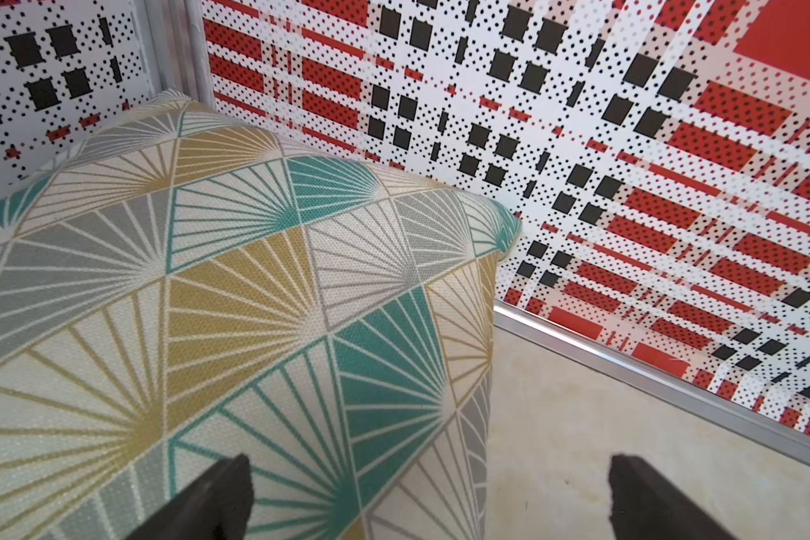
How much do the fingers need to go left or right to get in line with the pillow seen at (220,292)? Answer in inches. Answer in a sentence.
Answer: With respect to the gripper tips, the lateral displacement of the pillow seen at (220,292) is 4.0 inches to the left.
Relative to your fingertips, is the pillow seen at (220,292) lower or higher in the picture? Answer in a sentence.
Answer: The pillow seen at (220,292) is higher in the picture.
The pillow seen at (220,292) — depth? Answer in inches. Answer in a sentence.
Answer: The distance from the camera to the pillow seen at (220,292) is 7.5 inches.
